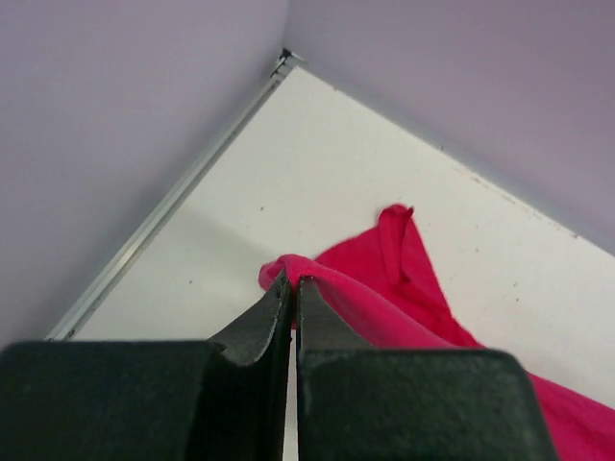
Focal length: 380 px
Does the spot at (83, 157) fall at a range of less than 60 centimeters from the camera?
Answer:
yes
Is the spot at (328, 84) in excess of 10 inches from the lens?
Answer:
yes
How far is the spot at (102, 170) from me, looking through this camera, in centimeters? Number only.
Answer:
43
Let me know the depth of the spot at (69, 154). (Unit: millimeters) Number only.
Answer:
366
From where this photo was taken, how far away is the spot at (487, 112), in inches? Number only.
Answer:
26
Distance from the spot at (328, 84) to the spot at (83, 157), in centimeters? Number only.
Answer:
50
